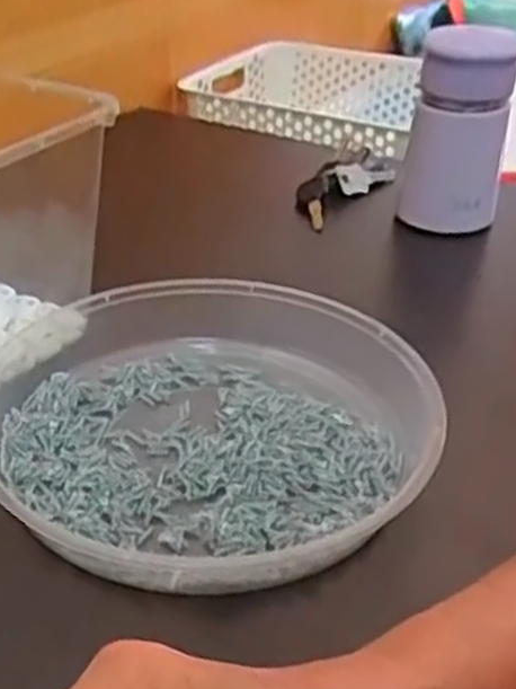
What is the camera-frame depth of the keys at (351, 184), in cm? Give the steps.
Opposite edges: (307, 217), (389, 159)
Actual size parallel to the image plane ~ 8.1 cm
Apparent size = sqrt((389 - 307)**2 + (217 - 159)**2) = 100 px
Focal length ~ 870 px
Distance = focal length * actual size / apparent size = 870 * 8.1 / 100 = 70.5 cm
